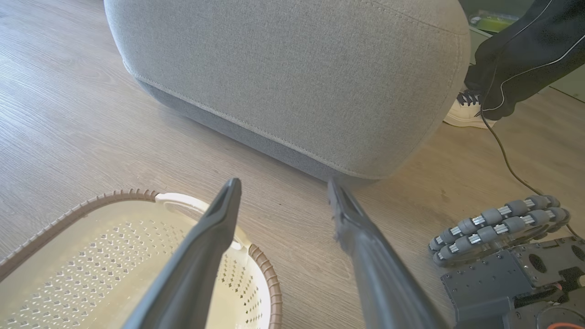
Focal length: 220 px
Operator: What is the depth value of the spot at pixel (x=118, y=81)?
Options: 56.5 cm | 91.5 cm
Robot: 56.5 cm
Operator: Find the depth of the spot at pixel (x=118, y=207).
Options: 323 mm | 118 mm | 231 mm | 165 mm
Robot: 231 mm
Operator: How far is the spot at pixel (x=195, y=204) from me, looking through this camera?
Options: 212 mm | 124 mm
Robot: 212 mm
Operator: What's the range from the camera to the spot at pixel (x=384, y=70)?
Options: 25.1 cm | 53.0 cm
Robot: 25.1 cm
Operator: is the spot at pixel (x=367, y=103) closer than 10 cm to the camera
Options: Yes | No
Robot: No
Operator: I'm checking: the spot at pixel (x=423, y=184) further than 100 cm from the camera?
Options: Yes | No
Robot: No
